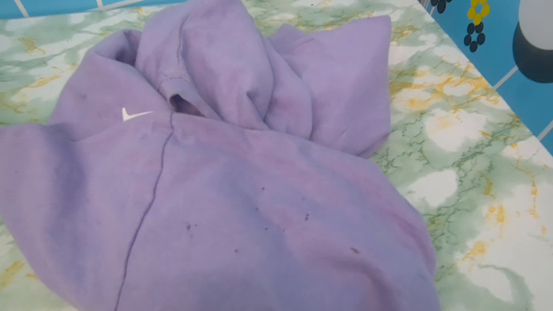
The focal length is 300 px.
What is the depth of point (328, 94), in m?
0.203
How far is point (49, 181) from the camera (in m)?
0.150
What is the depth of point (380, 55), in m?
0.231
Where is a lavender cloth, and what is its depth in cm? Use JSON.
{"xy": [209, 220], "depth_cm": 13.3}
